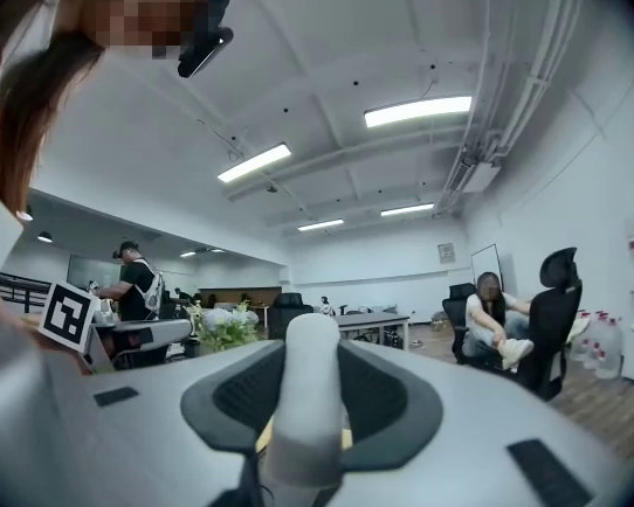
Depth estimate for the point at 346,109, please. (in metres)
2.141 m.
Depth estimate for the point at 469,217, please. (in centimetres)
366.7 cm.
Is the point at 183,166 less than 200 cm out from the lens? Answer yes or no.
No.
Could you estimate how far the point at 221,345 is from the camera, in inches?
15.9 in.
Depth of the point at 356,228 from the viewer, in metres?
5.284 m.
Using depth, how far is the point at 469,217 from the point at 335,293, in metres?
4.286 m.
